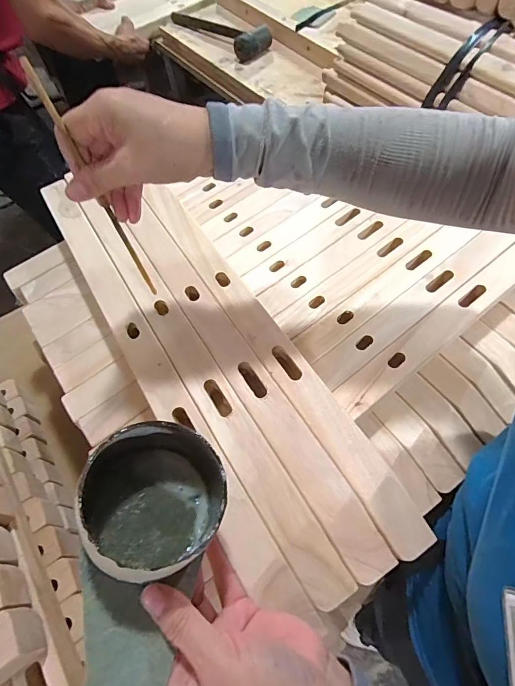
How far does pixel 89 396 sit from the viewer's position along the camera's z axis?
383 millimetres

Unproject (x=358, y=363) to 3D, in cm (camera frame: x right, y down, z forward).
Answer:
(9.9, 2.0, 37.8)

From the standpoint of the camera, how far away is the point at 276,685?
187 mm

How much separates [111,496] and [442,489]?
0.297 metres

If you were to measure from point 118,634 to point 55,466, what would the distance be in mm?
343

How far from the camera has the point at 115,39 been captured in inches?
36.27

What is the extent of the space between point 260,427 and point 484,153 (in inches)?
9.84

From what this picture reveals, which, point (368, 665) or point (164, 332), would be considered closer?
point (164, 332)

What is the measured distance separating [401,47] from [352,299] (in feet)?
1.342

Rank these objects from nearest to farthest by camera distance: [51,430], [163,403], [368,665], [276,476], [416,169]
[416,169] → [276,476] → [163,403] → [51,430] → [368,665]

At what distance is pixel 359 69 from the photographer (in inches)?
23.34

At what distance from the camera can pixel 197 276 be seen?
397 mm

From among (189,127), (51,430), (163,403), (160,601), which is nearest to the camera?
(160,601)

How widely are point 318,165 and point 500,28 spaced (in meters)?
0.424

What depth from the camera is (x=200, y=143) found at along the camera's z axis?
244 millimetres

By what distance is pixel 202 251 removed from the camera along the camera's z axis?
411 mm

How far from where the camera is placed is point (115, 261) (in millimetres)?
413

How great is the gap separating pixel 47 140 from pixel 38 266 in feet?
2.074

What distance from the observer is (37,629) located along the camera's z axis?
280 millimetres

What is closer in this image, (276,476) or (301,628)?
(301,628)

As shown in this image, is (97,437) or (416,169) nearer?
(416,169)

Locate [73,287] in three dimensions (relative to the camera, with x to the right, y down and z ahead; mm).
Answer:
(-218, -66, 452)

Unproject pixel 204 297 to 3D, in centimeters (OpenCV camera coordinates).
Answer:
(-5.3, -4.5, 38.2)
